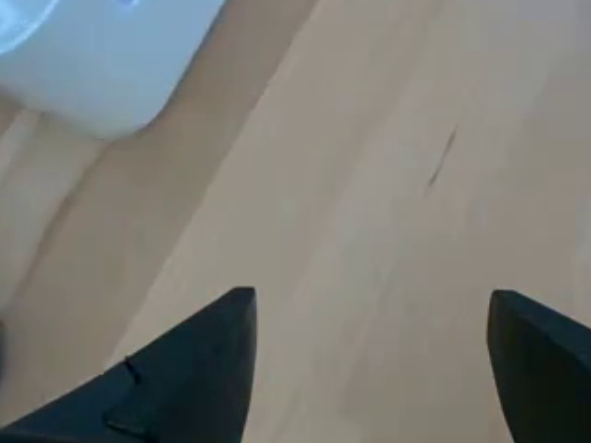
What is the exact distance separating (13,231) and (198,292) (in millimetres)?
84

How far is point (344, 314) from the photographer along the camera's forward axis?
20.6cm

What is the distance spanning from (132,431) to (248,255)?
0.524 ft

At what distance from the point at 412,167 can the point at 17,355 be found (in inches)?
6.45

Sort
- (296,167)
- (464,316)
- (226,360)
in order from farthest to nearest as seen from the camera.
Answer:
(296,167)
(464,316)
(226,360)

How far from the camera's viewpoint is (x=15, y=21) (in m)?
0.238

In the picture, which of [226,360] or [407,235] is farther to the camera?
[407,235]

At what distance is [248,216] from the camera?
0.222m

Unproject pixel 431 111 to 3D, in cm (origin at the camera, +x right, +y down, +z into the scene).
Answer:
(5.0, -4.0, 21.6)

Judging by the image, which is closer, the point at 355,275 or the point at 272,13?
the point at 355,275

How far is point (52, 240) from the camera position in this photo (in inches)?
9.36

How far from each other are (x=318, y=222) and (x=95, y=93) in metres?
0.088

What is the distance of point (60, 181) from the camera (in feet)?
0.798

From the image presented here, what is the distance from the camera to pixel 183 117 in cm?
23.8

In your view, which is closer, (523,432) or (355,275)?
(523,432)

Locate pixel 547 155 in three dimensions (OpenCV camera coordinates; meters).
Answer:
(0.087, -0.023, 0.203)

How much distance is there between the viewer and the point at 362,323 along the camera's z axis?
0.204 m

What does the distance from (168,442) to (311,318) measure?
0.147 meters

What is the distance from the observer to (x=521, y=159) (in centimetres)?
20.5

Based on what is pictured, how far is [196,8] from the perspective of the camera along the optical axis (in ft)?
0.741

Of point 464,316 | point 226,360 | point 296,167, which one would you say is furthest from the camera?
point 296,167

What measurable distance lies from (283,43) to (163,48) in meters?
0.048

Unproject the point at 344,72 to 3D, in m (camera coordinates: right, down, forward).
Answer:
(0.019, -0.057, 0.227)
